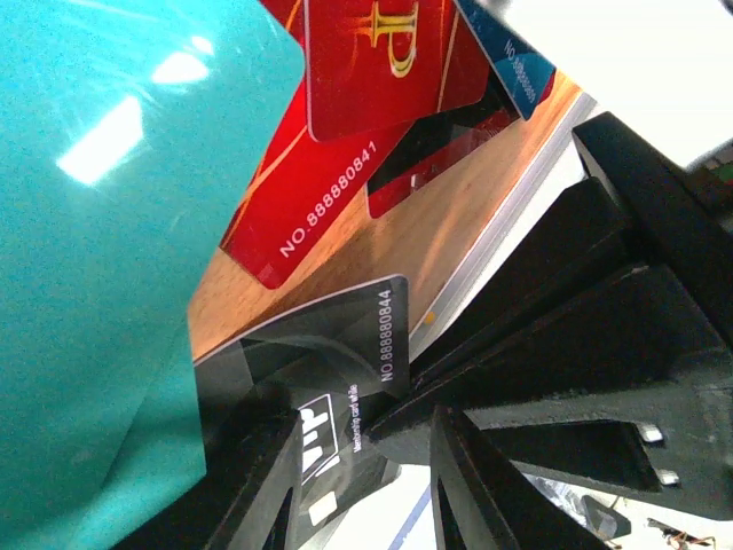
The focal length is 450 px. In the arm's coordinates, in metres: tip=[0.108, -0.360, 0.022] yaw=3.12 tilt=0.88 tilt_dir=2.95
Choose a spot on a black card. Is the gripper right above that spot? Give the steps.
Black card: pixel (329, 360)
Going straight down, the gripper lands at: (331, 405)
Gap right in the picture ~ 0.001 m
Gap up in the picture ~ 0.014 m
Picture right, in the arm's axes = (cos(yaw), sin(yaw)) = (cos(3.12), sin(3.12)) = (-1.000, 0.022)
Picture up, in the arm's axes = (-sin(yaw), cos(yaw)) = (-0.022, -1.000)
Move = gap right * picture right + gap up * picture up = 0.001 * (-1.000, 0.022) + 0.014 * (-0.022, -1.000) = (-0.001, -0.014) m
New position = tip + move = (0.108, -0.360) + (-0.001, -0.014) = (0.107, -0.374) m
Distance to move = sqrt((-0.001)**2 + (-0.014)**2) = 0.014 m
Lined up (within 0.02 m)? 0.014 < 0.02, so yes
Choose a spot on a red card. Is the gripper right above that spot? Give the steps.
Red card: pixel (391, 62)
Going straight down, the gripper lands at: (331, 405)
Gap right in the picture ~ 0.023 m
Gap up in the picture ~ 0.069 m
Picture right, in the arm's axes = (cos(yaw), sin(yaw)) = (cos(3.12), sin(3.12)) = (-1.000, 0.022)
Picture up, in the arm's axes = (-sin(yaw), cos(yaw)) = (-0.022, -1.000)
Move = gap right * picture right + gap up * picture up = 0.023 * (-1.000, 0.022) + 0.069 * (-0.022, -1.000) = (-0.025, -0.068) m
New position = tip + move = (0.108, -0.360) + (-0.025, -0.068) = (0.083, -0.428) m
Distance to move = sqrt((-0.025)**2 + (-0.068)**2) = 0.072 m
Lined up (within 0.02 m)? 0.072 >= 0.02, so no
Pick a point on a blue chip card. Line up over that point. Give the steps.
Blue chip card: pixel (522, 69)
Going straight down, the gripper lands at: (331, 405)
Gap right in the picture ~ 0.074 m
Gap up in the picture ~ 0.062 m
Picture right, in the arm's axes = (cos(yaw), sin(yaw)) = (cos(3.12), sin(3.12)) = (-1.000, 0.022)
Picture up, in the arm's axes = (-sin(yaw), cos(yaw)) = (-0.022, -1.000)
Move = gap right * picture right + gap up * picture up = 0.074 * (-1.000, 0.022) + 0.062 * (-0.022, -1.000) = (-0.075, -0.060) m
New position = tip + move = (0.108, -0.360) + (-0.075, -0.060) = (0.033, -0.420) m
Distance to move = sqrt((-0.075)**2 + (-0.060)**2) = 0.096 m
Already lined up (within 0.02 m)? 0.096 >= 0.02, so no
